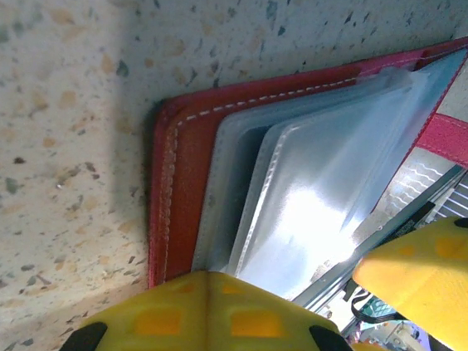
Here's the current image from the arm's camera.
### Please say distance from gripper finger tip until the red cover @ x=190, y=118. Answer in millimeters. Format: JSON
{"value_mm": 55}

